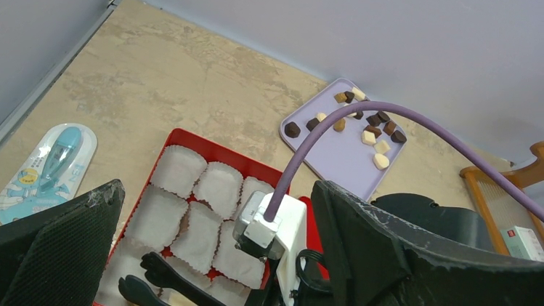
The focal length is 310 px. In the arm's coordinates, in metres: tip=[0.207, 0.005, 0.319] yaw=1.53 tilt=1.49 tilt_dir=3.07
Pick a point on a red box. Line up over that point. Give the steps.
Red box: pixel (216, 153)
Where the gripper would land: (147, 299)
Gap right in the picture ≈ 0.065 m
Gap up in the picture ≈ 0.207 m
Picture right, in the arm's axes = (cos(yaw), sin(yaw)) = (cos(1.53), sin(1.53)) = (0.041, 0.999)
Picture up, in the arm's axes = (-sin(yaw), cos(yaw)) = (-0.999, 0.041)
Move = gap right × picture right + gap up × picture up = 0.065 × (0.041, 0.999) + 0.207 × (-0.999, 0.041) = (-0.204, 0.073) m
New position = tip + move = (0.207, 0.005) + (-0.204, 0.073) = (0.003, 0.078) m
Length of the move = √((-0.204)² + 0.073²) = 0.217 m
Already lined up (within 0.02 m)? 0.217 ≥ 0.02, so no
